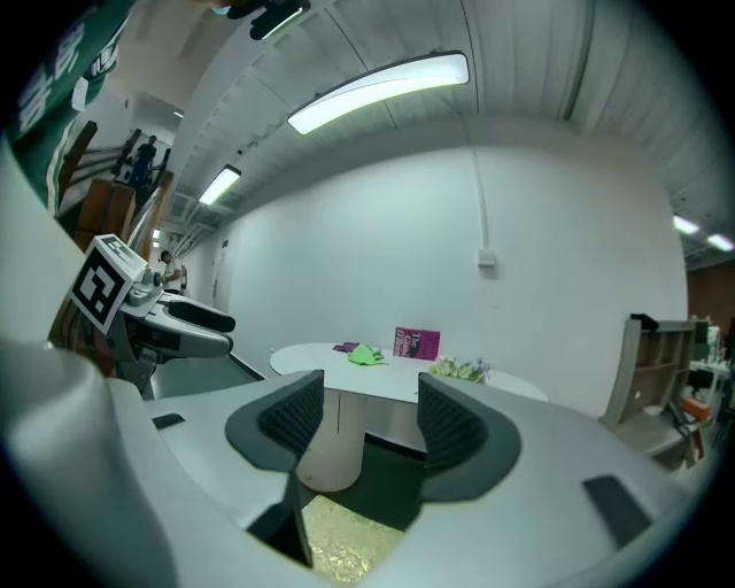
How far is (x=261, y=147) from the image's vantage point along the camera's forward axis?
1394 mm

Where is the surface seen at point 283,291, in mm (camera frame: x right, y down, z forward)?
(-816, -13, 1554)

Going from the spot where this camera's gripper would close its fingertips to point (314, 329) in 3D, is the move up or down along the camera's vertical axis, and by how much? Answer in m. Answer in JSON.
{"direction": "down", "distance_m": 0.239}

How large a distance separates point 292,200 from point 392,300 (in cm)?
152.0

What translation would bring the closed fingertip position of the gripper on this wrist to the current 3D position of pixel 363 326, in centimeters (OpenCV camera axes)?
(-2.8, 17.5, 103.1)

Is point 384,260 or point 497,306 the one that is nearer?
point 497,306

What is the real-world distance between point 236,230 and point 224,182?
101.5 centimetres

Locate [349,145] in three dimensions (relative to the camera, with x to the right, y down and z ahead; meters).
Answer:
(-0.183, -1.416, 1.369)

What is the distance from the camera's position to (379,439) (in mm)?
991

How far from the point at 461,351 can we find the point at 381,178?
1.29m

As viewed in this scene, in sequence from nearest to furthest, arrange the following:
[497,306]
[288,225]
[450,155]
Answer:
[497,306], [450,155], [288,225]

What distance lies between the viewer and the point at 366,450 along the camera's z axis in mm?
941

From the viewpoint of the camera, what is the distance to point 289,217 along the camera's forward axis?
1616 mm

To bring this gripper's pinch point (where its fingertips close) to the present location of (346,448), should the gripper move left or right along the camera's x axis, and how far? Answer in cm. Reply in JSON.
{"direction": "left", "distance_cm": 10.2}

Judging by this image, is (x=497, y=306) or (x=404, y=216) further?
(x=404, y=216)

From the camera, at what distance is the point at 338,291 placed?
125.3cm

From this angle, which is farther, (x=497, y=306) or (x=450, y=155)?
(x=450, y=155)

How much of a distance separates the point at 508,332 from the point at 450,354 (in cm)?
33.2

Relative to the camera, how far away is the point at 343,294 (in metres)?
1.23

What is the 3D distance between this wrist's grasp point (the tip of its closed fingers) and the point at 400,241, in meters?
1.06

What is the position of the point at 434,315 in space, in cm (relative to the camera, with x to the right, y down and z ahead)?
(37.3, 12.9, 94.3)

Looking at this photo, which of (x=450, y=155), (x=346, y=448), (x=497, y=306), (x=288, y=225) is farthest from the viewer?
(x=288, y=225)

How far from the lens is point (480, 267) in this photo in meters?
0.85

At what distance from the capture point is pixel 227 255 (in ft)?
7.71

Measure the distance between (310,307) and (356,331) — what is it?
0.47m

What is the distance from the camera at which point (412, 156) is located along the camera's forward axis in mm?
1072

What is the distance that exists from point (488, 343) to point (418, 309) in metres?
0.43
